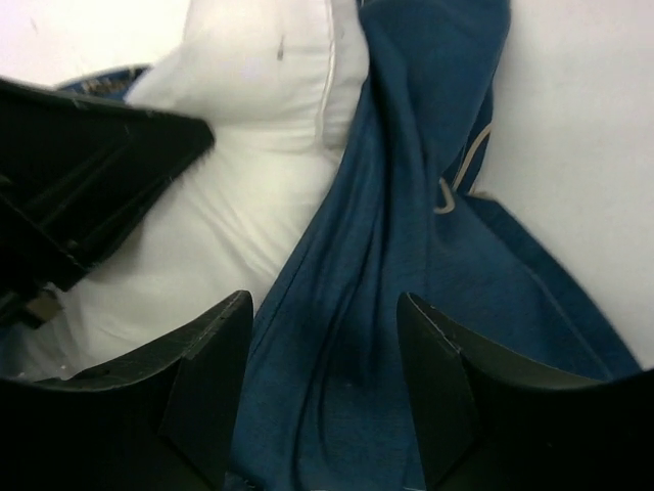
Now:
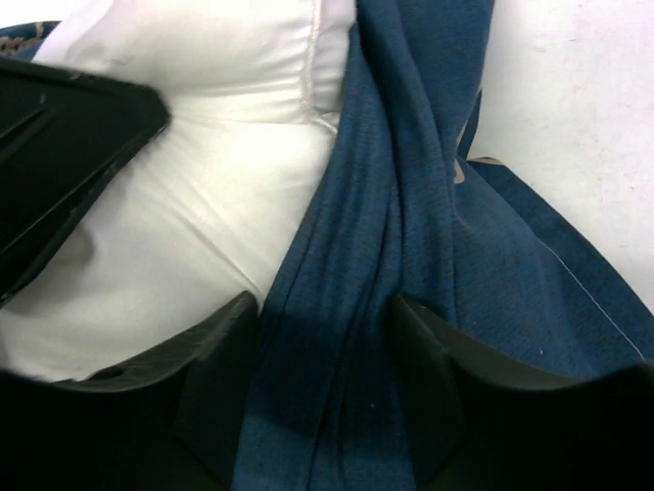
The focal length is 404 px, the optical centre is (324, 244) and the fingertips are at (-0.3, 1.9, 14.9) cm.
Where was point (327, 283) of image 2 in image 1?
[319, 281]
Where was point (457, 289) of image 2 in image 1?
[427, 297]
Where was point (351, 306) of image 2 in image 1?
[335, 301]
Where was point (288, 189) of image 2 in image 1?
[297, 206]
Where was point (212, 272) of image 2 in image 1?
[233, 265]
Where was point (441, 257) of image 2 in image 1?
[416, 269]
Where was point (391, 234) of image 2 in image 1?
[373, 247]
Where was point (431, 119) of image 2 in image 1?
[420, 158]
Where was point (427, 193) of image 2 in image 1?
[410, 218]
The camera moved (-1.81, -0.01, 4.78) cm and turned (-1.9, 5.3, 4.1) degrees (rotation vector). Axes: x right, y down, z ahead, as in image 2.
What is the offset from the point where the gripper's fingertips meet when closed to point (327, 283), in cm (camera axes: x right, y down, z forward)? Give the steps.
Match in image 1: (319, 281)
Lens distortion: small
Corrected for the turn = (319, 281) rotated by (1.9, -5.3, -4.1) degrees = (284, 269)
Shift in x = 284 - 327 = -43 px
Pixels from centre = 284 - 324 = -40 px
Depth = (focal length * move right - pixels from centre * move ahead) / shift = (404 * (-1.81) - (-40) * 4.78) / (-43) = (-731.24 - (-191.2)) / (-43) = -540.04 / (-43) = 12.6 cm
Right of the camera = (x - centre x) * depth / focal length = (327 - 324) * 12.6 / 404 = 0.1 cm
Down from the camera = (y - centre y) * depth / focal length = (283 - 244) * 12.6 / 404 = 1.2 cm
Offset = (right, down, depth) - fingertips = (0.1, 1.2, 12.6) - (-0.3, 1.9, 14.9) = (0.4, -0.7, -2.3) cm
Between the fingers? no
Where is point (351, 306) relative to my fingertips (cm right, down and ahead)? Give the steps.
Match in image 1: (335, 301)
Lens distortion: small
Corrected for the turn = (335, 301) rotated by (1.9, -5.3, -4.1) degrees = (301, 288)
Shift in x = 301 - 351 = -50 px
Pixels from centre = 301 - 324 = -23 px
Depth = (focal length * move right - pixels from centre * move ahead) / shift = (404 * (-1.81) - (-23) * 4.78) / (-50) = (-731.24 - (-109.94)) / (-50) = -621.3 / (-50) = 12.4 cm
Right of the camera = (x - centre x) * depth / focal length = (351 - 324) * 12.4 / 404 = 0.8 cm
Down from the camera = (y - centre y) * depth / focal length = (306 - 244) * 12.4 / 404 = 1.9 cm
Offset = (right, down, depth) - fingertips = (0.8, 1.9, 12.4) - (-0.3, 1.9, 14.9) = (1.1, 0.0, -2.5) cm
Between the fingers? no
